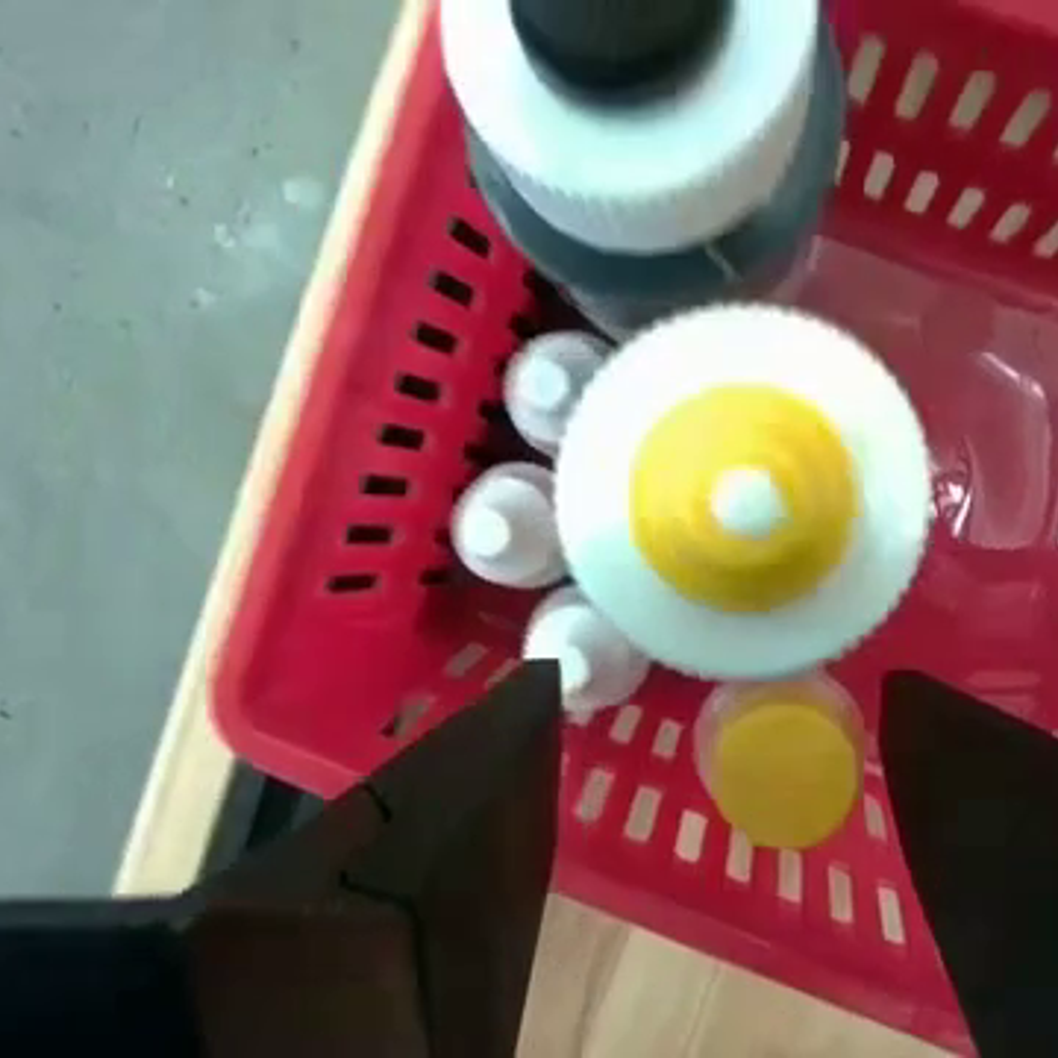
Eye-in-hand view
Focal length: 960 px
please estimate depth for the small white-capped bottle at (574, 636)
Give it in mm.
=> Around 129 millimeters.
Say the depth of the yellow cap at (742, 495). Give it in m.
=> Around 0.06 meters.
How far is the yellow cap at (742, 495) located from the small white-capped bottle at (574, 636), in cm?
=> Around 7 centimeters.
